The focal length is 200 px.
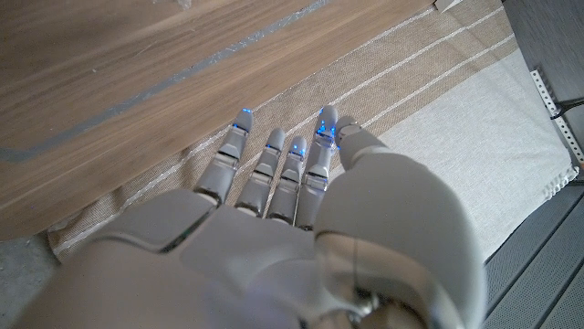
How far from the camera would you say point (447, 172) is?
0.718 metres

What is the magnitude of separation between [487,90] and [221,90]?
0.981 meters

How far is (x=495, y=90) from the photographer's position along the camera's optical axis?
0.794 m

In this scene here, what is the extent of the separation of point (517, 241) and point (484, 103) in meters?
1.413

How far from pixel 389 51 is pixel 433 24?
0.230 m

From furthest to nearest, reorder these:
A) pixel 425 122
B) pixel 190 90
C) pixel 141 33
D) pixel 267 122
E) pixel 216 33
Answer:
pixel 425 122, pixel 267 122, pixel 190 90, pixel 216 33, pixel 141 33

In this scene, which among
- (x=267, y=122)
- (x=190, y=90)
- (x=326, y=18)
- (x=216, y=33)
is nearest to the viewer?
(x=216, y=33)

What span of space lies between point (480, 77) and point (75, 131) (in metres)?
1.165

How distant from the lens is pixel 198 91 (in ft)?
1.171

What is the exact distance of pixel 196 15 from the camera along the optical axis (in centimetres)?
23.1

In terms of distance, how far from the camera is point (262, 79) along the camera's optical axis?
0.457 metres

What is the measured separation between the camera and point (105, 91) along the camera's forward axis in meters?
0.245

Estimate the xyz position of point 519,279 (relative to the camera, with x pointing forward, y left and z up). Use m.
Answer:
(1.321, -1.457, -0.645)

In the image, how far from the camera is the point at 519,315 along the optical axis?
1171 millimetres

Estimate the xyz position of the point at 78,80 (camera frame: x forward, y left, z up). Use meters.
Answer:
(0.213, 0.229, 0.088)

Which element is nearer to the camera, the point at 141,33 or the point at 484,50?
the point at 141,33

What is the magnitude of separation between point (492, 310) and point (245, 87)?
5.888ft

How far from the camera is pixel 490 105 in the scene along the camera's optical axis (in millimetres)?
783

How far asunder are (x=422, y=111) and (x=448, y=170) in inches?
8.44

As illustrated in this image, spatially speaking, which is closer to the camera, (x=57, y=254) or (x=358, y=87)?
(x=57, y=254)

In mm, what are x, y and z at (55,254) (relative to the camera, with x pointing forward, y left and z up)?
(458, 543, -172)

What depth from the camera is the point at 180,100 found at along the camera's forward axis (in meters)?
0.347

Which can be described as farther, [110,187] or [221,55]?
[110,187]
